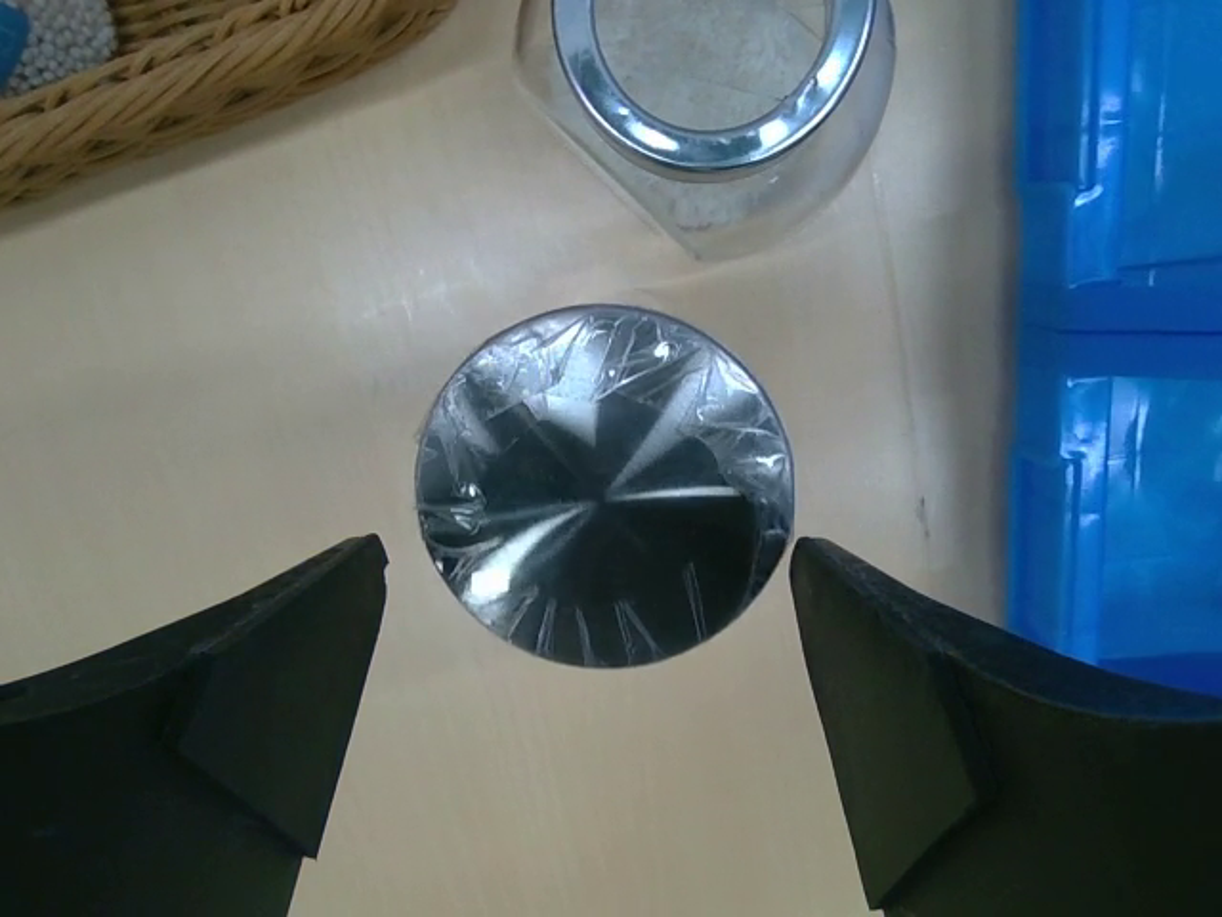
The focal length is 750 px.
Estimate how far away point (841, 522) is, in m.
0.294
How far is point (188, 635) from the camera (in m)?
0.095
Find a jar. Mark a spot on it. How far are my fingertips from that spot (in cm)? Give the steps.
Where the fingertips would meet: pixel (586, 550), depth ≈ 14.9 cm
Jar: pixel (722, 85), depth ≈ 25.2 cm
Ahead = object depth - fingertip depth = 25.2 - 14.9 = 10.3 cm
Right of the fingertips ≈ 4.2 cm
Down from the fingertips ≈ -14.7 cm
Total distance = √(ahead² + right² + down²) = √(10.3² + 4.2² + (-14.7)²) = 18.4 cm
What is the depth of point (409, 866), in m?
0.351
